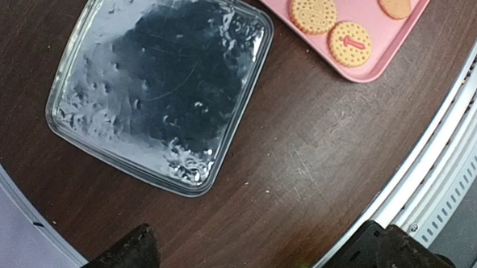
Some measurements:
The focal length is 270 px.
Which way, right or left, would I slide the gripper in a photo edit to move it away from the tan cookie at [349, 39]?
left
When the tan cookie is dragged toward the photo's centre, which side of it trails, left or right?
right
